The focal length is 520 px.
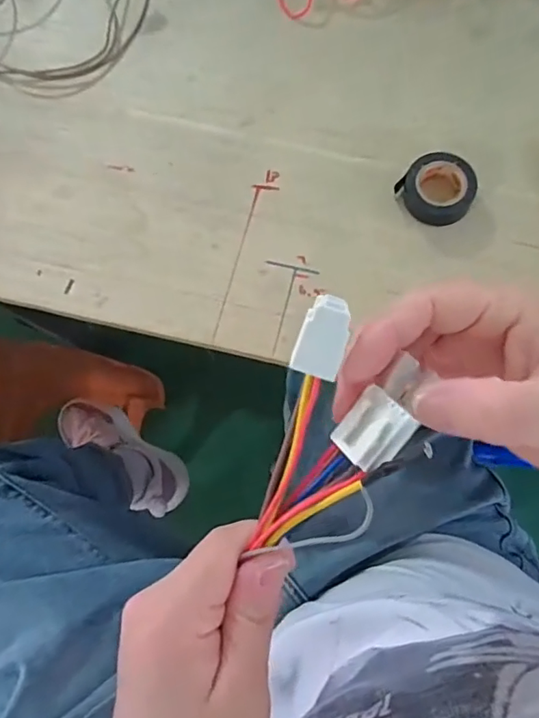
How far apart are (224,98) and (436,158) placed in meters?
0.181

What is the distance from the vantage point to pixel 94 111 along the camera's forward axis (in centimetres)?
43.1

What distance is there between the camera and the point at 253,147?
0.408m

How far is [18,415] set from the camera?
71.3cm

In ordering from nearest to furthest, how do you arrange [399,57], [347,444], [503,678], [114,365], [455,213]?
[347,444], [503,678], [455,213], [399,57], [114,365]

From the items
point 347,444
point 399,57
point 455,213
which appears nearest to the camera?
point 347,444

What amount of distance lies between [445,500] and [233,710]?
1.014 ft

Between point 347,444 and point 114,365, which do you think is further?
point 114,365

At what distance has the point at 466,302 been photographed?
0.594ft

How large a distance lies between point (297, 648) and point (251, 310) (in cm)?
22.3

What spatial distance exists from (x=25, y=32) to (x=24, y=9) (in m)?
0.022

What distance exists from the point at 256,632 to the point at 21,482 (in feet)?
1.115

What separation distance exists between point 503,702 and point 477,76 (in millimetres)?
420

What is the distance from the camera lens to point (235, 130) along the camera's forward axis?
1.354ft

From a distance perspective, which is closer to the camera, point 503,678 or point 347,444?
point 347,444

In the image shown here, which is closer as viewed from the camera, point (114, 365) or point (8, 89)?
point (8, 89)

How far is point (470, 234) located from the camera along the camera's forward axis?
1.227 ft

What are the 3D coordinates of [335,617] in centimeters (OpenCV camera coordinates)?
(4.4, 16.4, 33.9)

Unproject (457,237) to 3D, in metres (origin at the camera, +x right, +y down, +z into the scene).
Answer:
(0.143, -0.093, 0.375)

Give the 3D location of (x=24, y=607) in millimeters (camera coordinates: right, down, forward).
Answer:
(-181, 185, 424)

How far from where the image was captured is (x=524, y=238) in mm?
363

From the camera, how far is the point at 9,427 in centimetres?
70.1

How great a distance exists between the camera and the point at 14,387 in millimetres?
715
